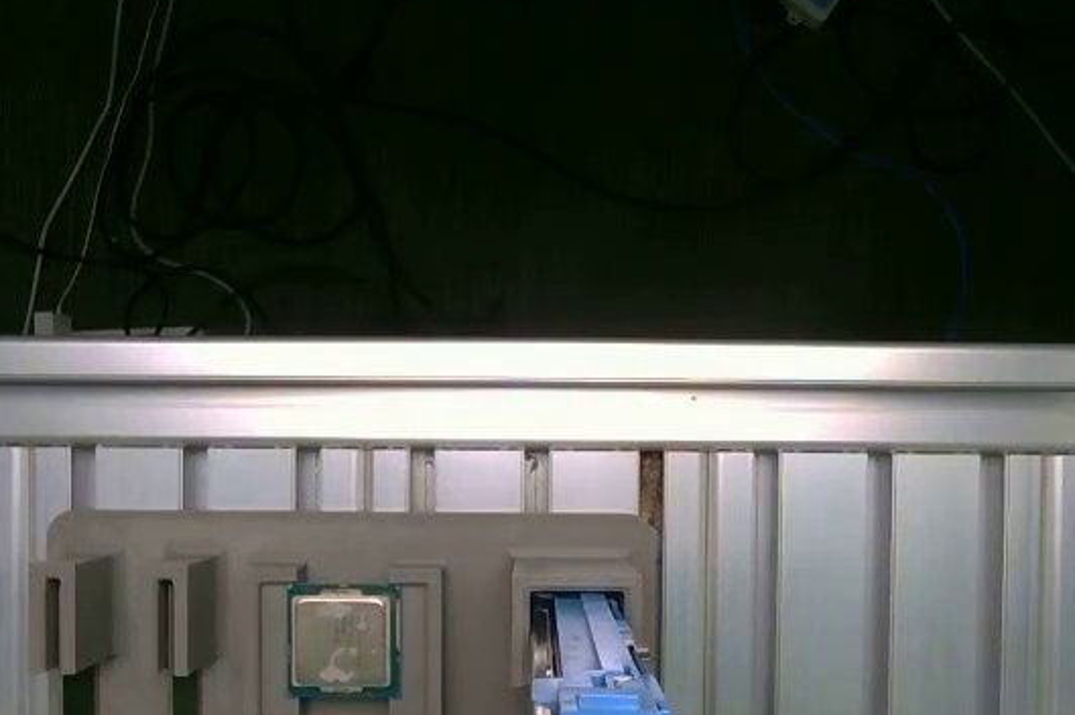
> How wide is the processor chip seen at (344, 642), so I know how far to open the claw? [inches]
1.4 in.
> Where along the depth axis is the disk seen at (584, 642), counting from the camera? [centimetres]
18.9 cm.
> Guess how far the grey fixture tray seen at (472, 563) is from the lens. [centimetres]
27.1 cm.
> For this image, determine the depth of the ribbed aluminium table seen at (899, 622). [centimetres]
28.0 cm.
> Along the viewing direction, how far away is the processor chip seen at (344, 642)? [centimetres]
25.9 cm.
